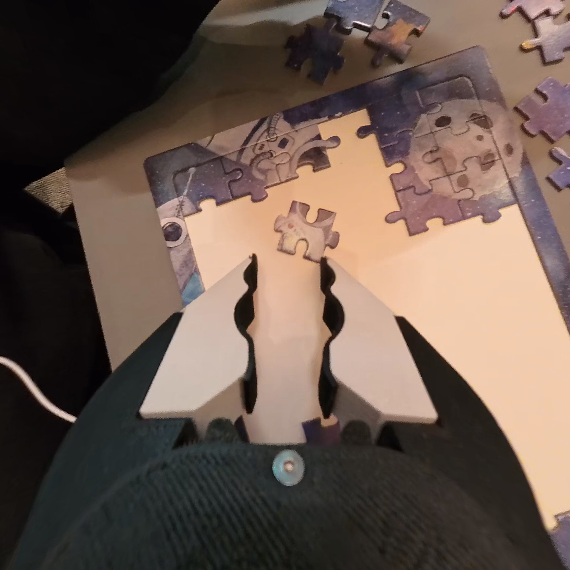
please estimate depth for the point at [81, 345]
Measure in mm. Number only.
172
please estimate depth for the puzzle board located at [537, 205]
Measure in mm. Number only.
149
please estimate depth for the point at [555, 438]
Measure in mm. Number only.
142
